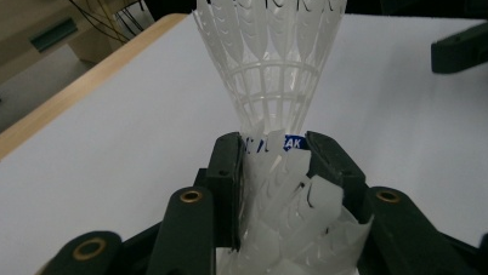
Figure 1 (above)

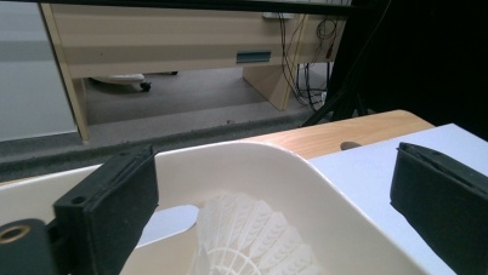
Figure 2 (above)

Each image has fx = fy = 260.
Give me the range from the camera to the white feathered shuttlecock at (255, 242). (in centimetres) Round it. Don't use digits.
Fifteen centimetres
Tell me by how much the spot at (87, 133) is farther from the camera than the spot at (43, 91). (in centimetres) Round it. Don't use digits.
Sixteen centimetres
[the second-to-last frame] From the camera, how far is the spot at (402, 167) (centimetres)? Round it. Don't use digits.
Twenty-one centimetres
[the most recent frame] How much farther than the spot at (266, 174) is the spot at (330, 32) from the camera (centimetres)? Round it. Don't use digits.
One hundred forty-four centimetres
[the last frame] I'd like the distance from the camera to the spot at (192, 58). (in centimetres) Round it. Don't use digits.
One hundred thirty-two centimetres
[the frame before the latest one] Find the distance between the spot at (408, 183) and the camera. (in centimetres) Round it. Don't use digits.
Twenty centimetres
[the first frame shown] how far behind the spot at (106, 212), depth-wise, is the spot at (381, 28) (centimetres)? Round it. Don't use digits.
Eleven centimetres
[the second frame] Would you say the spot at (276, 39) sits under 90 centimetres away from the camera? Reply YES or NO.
NO
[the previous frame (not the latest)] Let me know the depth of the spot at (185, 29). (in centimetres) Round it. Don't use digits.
Forty-four centimetres
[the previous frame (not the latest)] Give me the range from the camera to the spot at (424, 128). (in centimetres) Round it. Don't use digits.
Twenty-three centimetres
